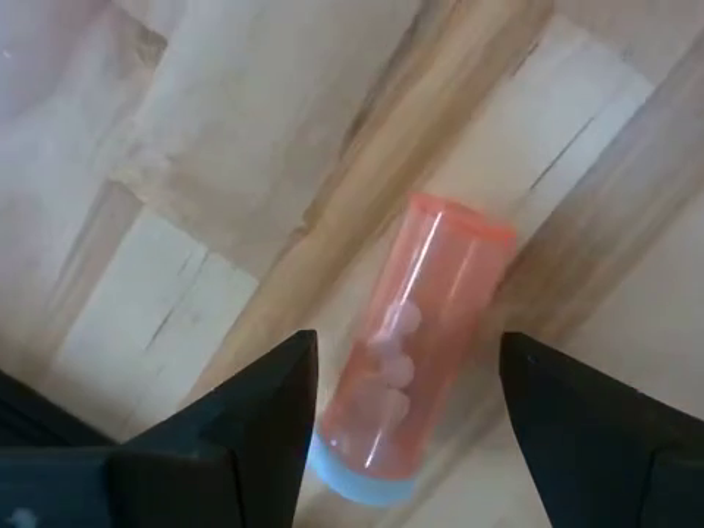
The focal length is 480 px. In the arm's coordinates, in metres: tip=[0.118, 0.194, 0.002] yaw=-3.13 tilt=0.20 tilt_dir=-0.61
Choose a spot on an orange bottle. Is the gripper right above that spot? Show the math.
Orange bottle: pixel (417, 345)
Where the gripper would land: (411, 350)
Offset right in the picture ≈ 0.001 m
Offset up in the picture ≈ 0.003 m
Picture right, in the arm's axes = (cos(yaw), sin(yaw)) = (cos(-3.13), sin(-3.13)) = (-1.000, -0.012)
Picture up, in the arm's axes = (-sin(yaw), cos(yaw)) = (0.012, -1.000)
Move = offset right * picture right + offset up * picture up = 0.001 * (-1.000, -0.012) + 0.003 * (0.012, -1.000) = (-0.001, -0.003) m
Goal = tip + move = (0.118, 0.194) + (-0.001, -0.003) = (0.117, 0.191) m
Distance to move = sqrt((-0.001)^2 + (-0.003)^2) = 0.003 m
Lined up (within 0.02 m)? 0.003 < 0.02, so yes
